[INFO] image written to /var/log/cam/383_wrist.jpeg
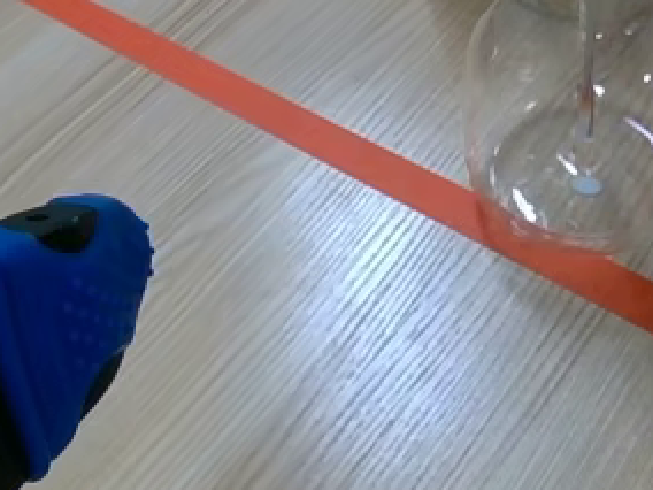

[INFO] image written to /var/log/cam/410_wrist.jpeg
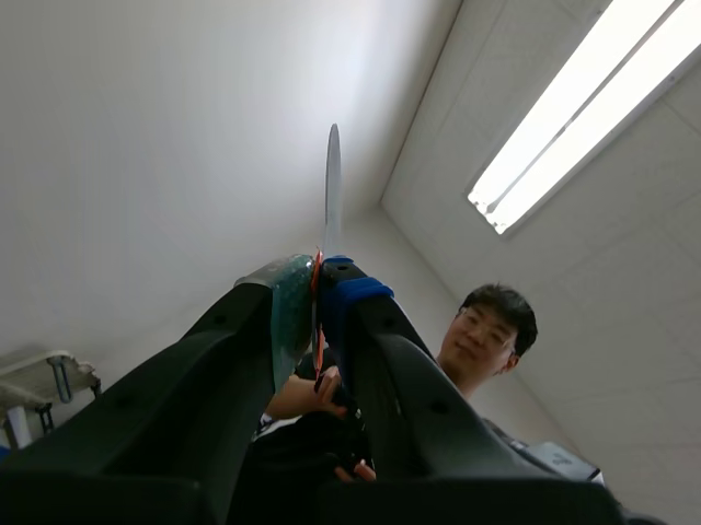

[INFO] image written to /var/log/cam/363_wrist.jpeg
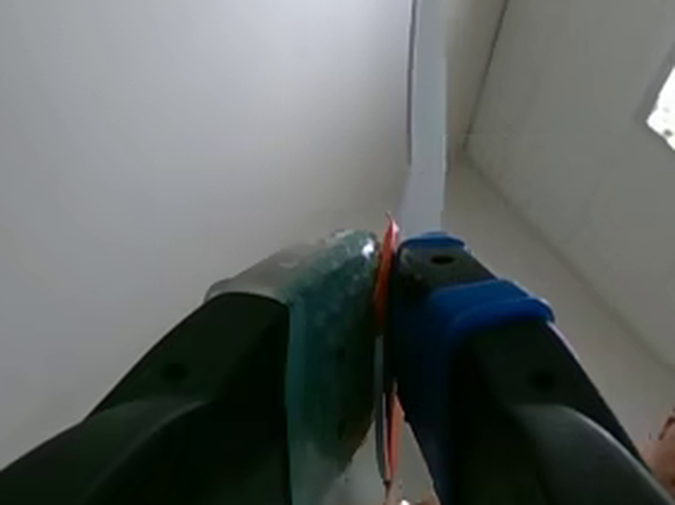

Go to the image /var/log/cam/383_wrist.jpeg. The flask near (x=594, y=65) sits 11.3 in from the camera.
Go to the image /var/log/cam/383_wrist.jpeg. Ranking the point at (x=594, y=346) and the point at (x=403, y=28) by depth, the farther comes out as the point at (x=403, y=28).
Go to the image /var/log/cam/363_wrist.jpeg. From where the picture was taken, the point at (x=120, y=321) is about 84.6 in away.
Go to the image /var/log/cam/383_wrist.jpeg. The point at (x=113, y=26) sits 18.6 in from the camera.
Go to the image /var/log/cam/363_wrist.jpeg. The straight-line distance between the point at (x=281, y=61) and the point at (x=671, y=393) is 51.4 in.
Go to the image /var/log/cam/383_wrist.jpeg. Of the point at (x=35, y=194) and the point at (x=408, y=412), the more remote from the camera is the point at (x=35, y=194).
